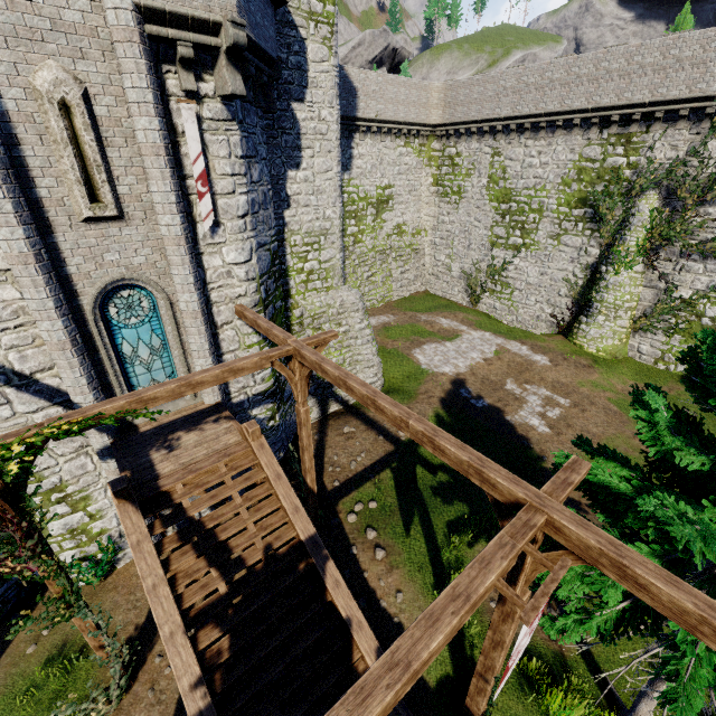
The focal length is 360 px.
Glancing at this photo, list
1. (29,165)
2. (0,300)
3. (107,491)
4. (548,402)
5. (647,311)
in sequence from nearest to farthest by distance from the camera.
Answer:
(29,165), (0,300), (107,491), (548,402), (647,311)

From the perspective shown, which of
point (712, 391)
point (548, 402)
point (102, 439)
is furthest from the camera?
point (548, 402)

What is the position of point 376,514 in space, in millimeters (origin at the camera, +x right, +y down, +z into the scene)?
(631, 5333, 12234)

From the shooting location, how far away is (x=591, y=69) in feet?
64.2

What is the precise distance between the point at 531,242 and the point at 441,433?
24.3m

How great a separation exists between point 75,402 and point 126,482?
115 inches

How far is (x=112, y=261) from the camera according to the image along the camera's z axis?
8.59 meters

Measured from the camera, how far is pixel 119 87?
7582 millimetres

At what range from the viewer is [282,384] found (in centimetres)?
1445

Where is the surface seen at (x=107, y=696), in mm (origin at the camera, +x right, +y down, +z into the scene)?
(-5817, 7873, 8328)

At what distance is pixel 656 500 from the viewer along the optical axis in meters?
4.45

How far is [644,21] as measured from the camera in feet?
233

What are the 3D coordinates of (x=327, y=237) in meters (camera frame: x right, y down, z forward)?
(-1.39, -5.44, 16.20)

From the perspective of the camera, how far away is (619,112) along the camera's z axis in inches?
758

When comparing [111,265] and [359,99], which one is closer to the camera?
[111,265]

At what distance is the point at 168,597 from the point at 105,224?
8119 millimetres

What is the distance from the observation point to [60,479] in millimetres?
9664

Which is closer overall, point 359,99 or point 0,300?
point 0,300

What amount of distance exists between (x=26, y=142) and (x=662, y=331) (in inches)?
1114

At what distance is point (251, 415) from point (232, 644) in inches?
278

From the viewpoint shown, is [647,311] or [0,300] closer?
[0,300]

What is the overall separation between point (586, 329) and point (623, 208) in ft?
23.7

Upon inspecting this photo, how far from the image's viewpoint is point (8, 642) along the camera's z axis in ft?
32.7
